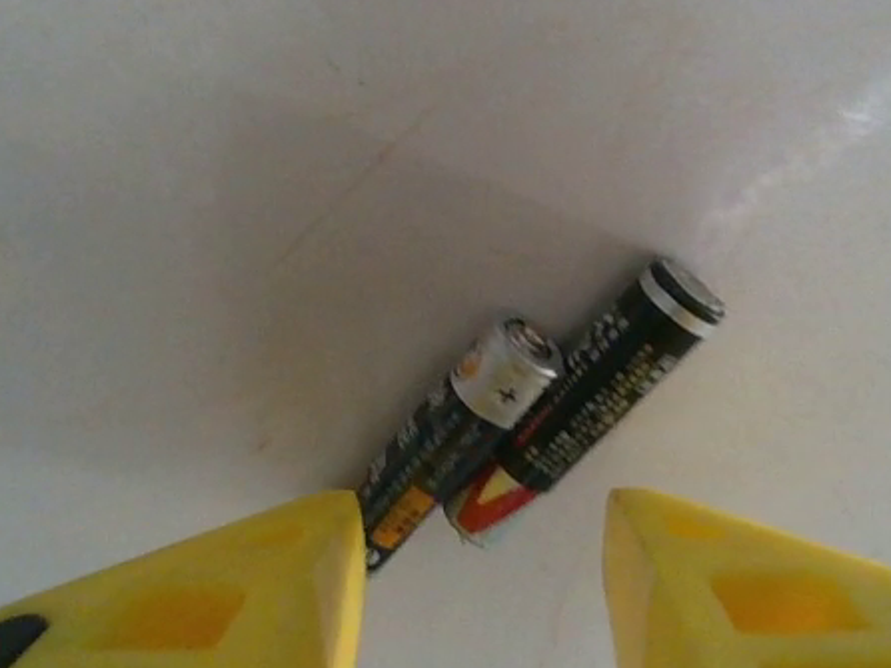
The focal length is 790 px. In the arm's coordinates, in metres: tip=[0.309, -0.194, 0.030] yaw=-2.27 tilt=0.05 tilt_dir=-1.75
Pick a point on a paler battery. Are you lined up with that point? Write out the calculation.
Paler battery: pixel (480, 399)
Where the gripper would land: (482, 514)
Error right in the image ≈ 0.000 m
Error up in the image ≈ 0.017 m
Image right, in the arm's axes = (cos(yaw), sin(yaw)) = (cos(-2.27), sin(-2.27)) = (-0.644, -0.765)
Image up, in the arm's axes = (-sin(yaw), cos(yaw)) = (0.765, -0.644)
Move = error right × image right + error up × image up = 0.000 × (-0.644, -0.765) + 0.017 × (0.765, -0.644) = (0.013, -0.011) m
Goal = tip + move = (0.309, -0.194) + (0.013, -0.011) = (0.322, -0.205) m
Distance to move = √(0.013² + (-0.011)²) = 0.017 m
Lined up (within 0.02 m)? 0.017 < 0.02, so yes
